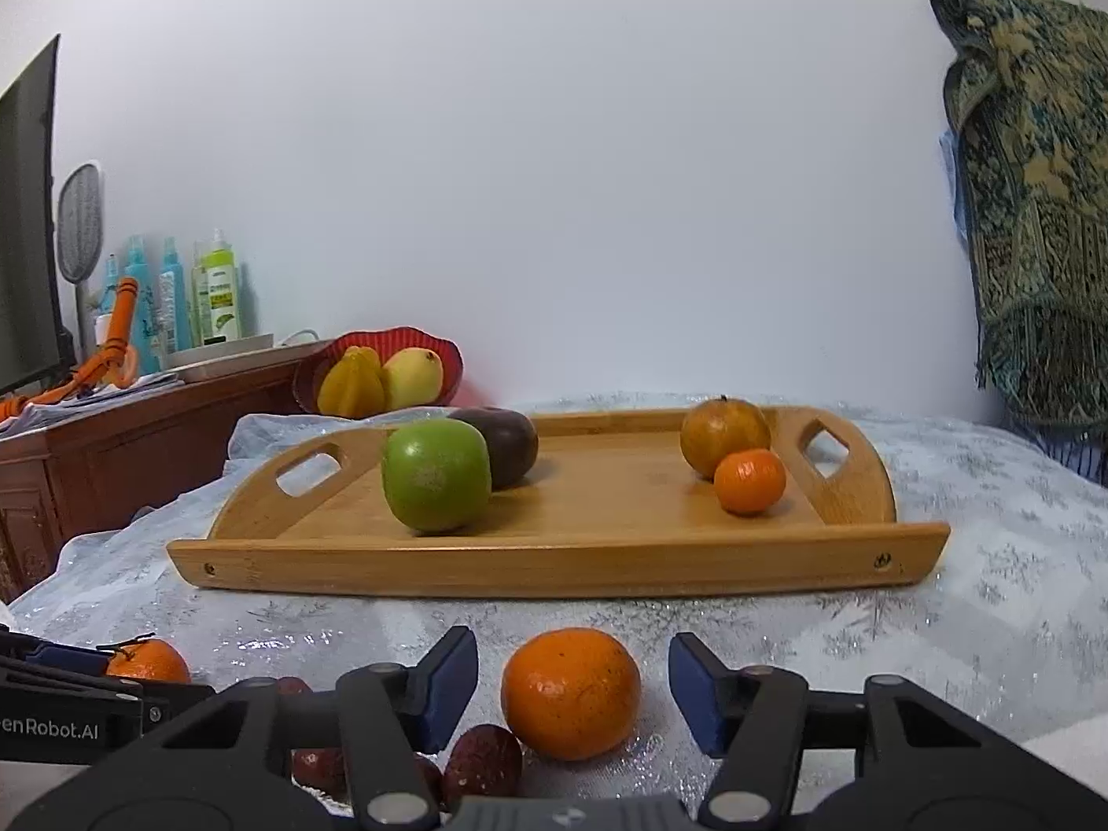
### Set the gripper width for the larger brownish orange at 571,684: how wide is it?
The breadth of the larger brownish orange at 571,684 is about 3.8 centimetres.

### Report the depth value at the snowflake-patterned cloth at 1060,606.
The distance between the camera and the snowflake-patterned cloth at 1060,606 comes out to 18.4 centimetres.

